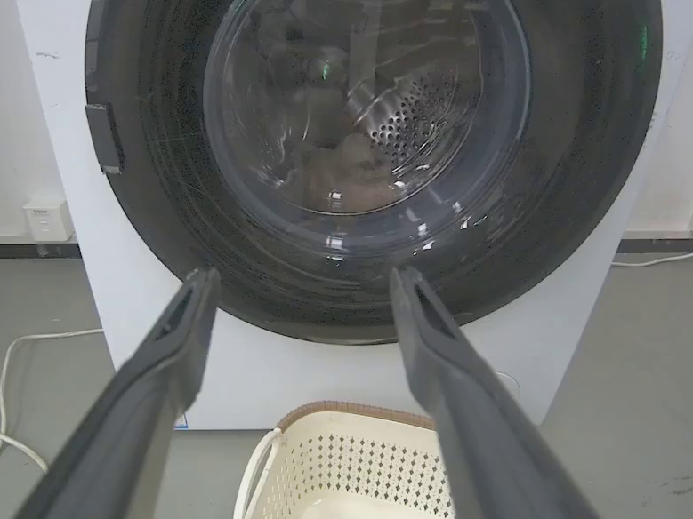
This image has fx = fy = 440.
Prompt: Camera distance of the perforated steel drum @ (409, 114)?
a: 45.6 centimetres b: 26.8 centimetres
Response: a

Prompt: distance from camera to pixel (265, 262)?
a: 12.5 centimetres b: 29.9 centimetres c: 19.3 centimetres d: 46.1 centimetres
Response: d

Prompt: Tell me how far into the scene pixel (555, 427) sits, measured from the camera.
a: 71.1 centimetres b: 35.4 centimetres
Response: a

Prompt: Tell me the distance from the viewpoint to pixel (339, 418).
a: 53.3 centimetres b: 105.4 centimetres
Response: a

Prompt: I want to know how far pixel (530, 354) is from the camera.
a: 114.5 centimetres b: 221.2 centimetres c: 59.3 centimetres
Response: c

Prompt: checking depth order, pixel (323, 91) or pixel (561, 284) nearer the camera?
a: pixel (323, 91) b: pixel (561, 284)
Response: a

